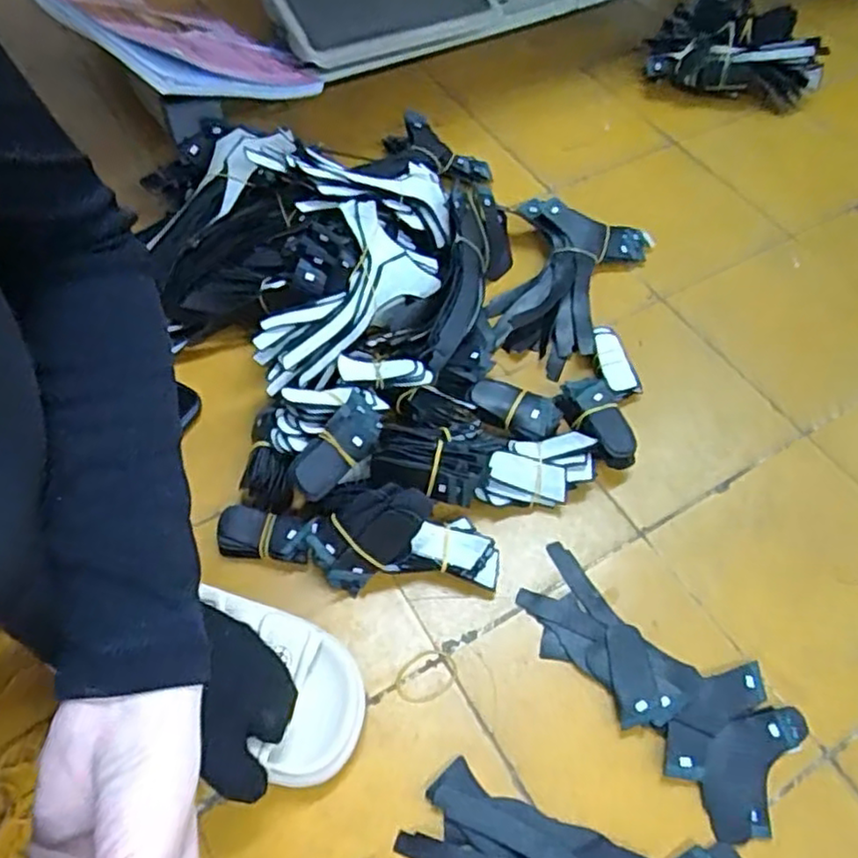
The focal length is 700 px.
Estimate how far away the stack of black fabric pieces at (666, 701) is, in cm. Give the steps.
Endpoints: (524, 588), (764, 839)
Real size ≈ 26.3 cm
Apparent size = √((764 − 524)² + (839 − 588)²) = 347 px
Distance from the camera = focal length × real size / apparent size = 700 × 26.3 / 347 = 53.1 cm
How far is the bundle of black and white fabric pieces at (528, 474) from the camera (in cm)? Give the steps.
Endpoints: (487, 468), (594, 470)
Real size ≈ 9.3 cm
Apparent size = √((594 − 487)² + (470 − 468)²) = 107 px
Distance from the camera = focal length × real size / apparent size = 700 × 9.3 / 107 = 60.8 cm
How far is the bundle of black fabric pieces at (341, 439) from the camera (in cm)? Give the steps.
Endpoints: (376, 409), (301, 497)
Real size ≈ 9.6 cm
Apparent size = √((376 − 301)² + (497 − 409)²) = 116 px
Distance from the camera = focal length × real size / apparent size = 700 × 9.6 / 116 = 57.9 cm
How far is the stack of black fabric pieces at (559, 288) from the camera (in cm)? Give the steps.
Endpoints: (630, 227), (547, 378)
Real size ≈ 18.1 cm
Apparent size = √((630 − 547)² + (378 − 227)²) = 172 px
Distance from the camera = focal length × real size / apparent size = 700 × 18.1 / 172 = 73.7 cm
